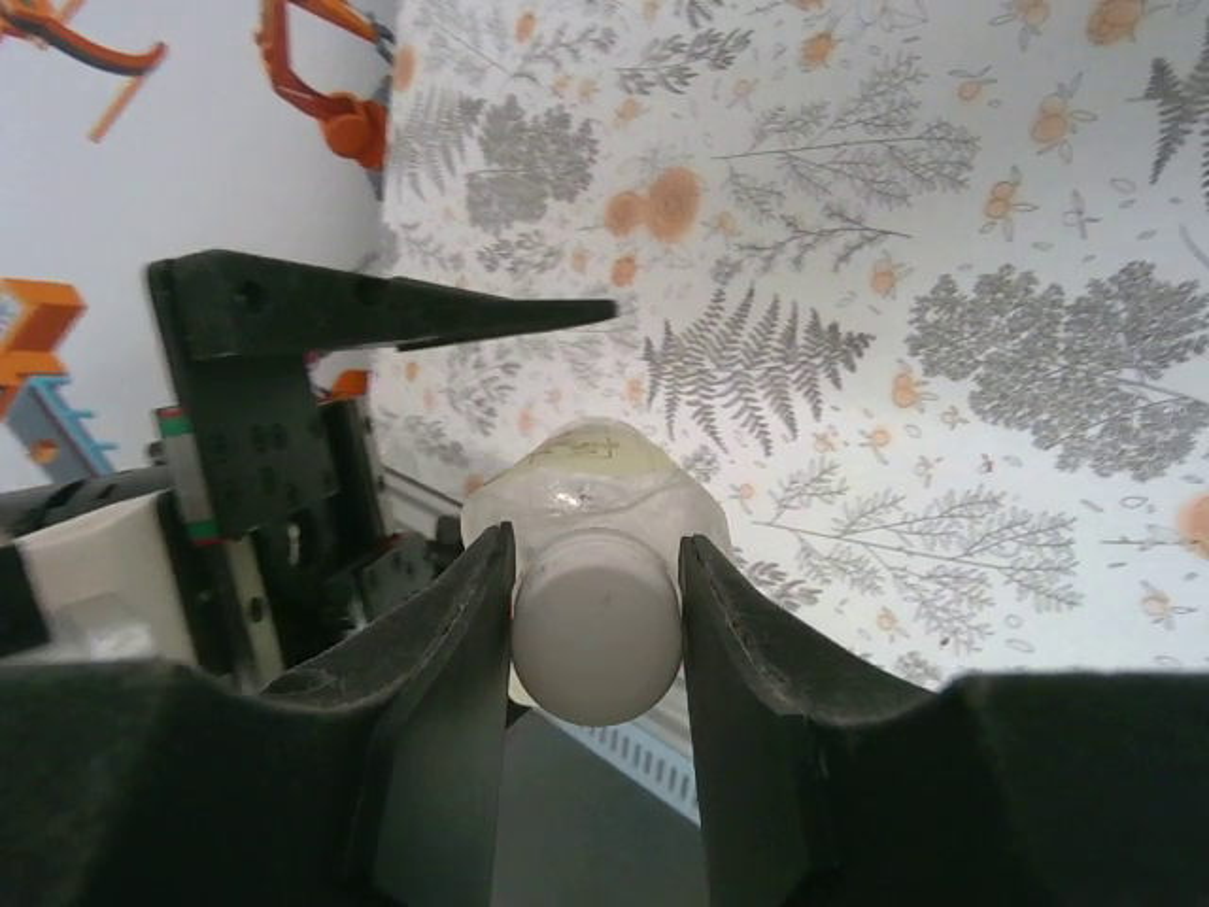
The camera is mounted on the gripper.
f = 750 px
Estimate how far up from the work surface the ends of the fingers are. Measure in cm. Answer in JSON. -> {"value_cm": 27.0}
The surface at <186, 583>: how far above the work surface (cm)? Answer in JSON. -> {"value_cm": 32.4}
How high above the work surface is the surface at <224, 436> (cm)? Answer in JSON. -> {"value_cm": 31.5}
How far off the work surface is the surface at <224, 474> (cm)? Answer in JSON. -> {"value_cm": 31.6}
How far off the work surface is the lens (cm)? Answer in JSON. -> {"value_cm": 37.5}
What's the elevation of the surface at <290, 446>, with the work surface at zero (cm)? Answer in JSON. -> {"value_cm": 29.6}
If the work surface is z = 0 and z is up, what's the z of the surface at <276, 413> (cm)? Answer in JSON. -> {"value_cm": 30.0}
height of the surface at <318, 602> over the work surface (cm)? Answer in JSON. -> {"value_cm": 28.9}
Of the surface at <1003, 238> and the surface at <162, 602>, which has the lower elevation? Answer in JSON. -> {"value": "surface at <1003, 238>"}
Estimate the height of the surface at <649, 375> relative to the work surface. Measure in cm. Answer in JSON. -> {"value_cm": 0.0}
